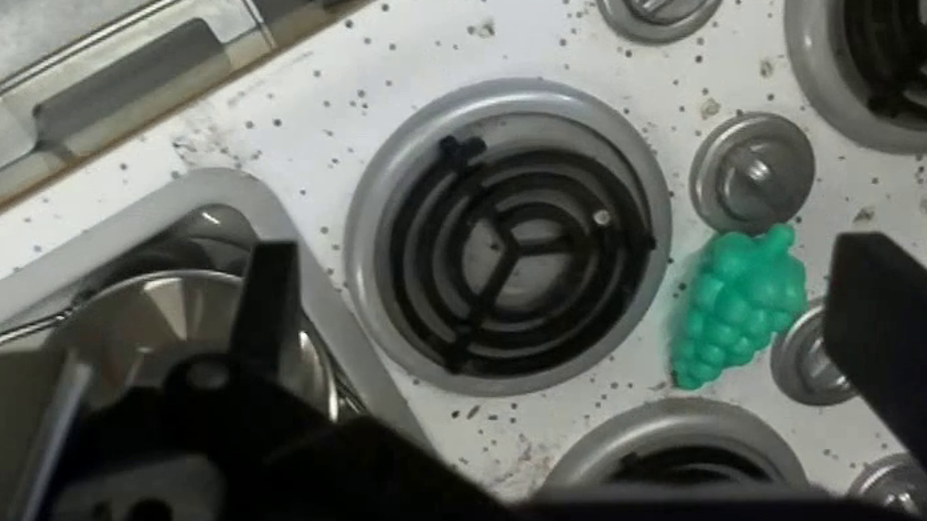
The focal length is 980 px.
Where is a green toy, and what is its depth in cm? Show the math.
Location: (746, 303)
Edge pixels: (723, 235), (745, 363)
Apparent span = sqrt((745 - 723)^2 + (363 - 235)^2) = 130 px
Real span ≈ 5.4 cm
Distance from the camera = focal length * real span / apparent span = 980 * 5.4 / 130 = 40.7 cm
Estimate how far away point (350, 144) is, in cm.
39.2
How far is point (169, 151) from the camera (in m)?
0.382
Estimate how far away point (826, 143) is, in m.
0.423
